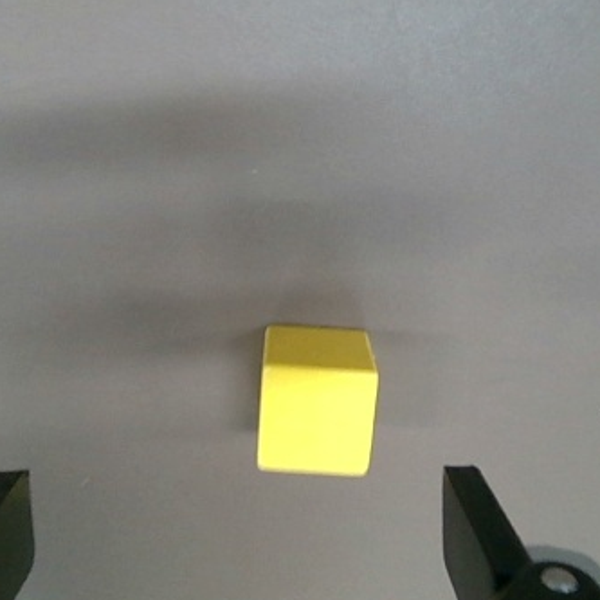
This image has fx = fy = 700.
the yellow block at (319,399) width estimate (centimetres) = 5.0
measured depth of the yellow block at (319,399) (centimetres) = 29.7
